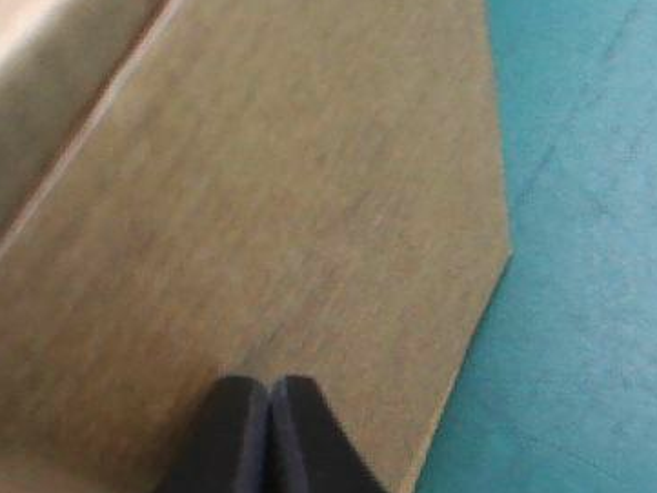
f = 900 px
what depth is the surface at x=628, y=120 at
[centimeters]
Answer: It's 25.5cm away.
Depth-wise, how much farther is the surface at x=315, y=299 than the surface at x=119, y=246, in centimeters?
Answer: The surface at x=315, y=299 is farther by 4.9cm.
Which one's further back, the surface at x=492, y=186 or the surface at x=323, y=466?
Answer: The farther one is the surface at x=492, y=186.
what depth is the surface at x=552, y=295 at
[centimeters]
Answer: Estimated at 25.1cm.
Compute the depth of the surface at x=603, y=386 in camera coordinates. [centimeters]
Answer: It's about 24.2cm away.
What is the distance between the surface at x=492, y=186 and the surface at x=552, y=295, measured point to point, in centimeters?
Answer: I'd say 6.1cm.
